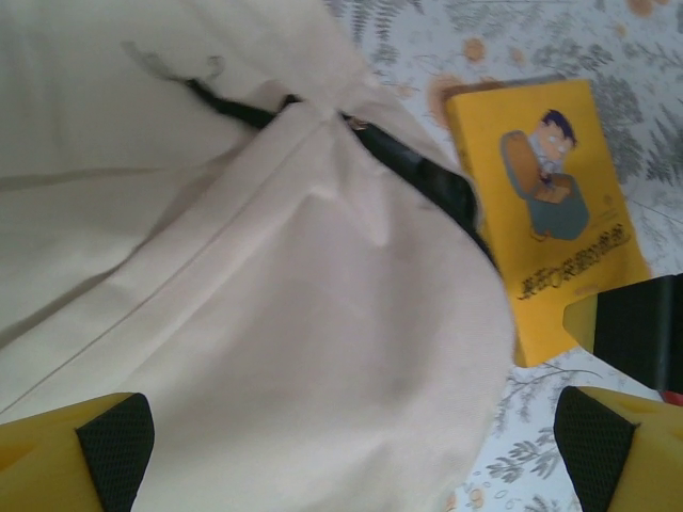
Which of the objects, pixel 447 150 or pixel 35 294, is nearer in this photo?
pixel 35 294

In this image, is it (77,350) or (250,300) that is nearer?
(77,350)

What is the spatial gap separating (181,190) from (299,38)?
0.116 meters

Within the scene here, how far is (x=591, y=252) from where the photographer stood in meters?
0.338

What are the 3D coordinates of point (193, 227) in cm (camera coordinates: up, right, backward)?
(1.4, -7.3, -20.0)

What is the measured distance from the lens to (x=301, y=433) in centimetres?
18.6

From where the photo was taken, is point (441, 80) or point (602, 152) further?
point (602, 152)

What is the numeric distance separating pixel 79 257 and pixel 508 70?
1.122 feet

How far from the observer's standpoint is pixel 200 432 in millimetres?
182

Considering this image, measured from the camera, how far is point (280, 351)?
202mm

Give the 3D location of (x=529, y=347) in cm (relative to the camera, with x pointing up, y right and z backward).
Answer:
(-6.7, 13.7, -30.7)

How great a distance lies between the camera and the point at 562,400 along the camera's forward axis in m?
0.091

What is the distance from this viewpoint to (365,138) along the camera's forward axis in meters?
0.258

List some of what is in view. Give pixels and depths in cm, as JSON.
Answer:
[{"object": "fabric", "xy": [267, 320], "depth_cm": 20.7}]

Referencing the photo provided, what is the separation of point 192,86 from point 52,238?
0.097 metres

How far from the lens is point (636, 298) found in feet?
0.732

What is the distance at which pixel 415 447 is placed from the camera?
19.2 centimetres

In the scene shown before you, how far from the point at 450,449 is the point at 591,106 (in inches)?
12.55
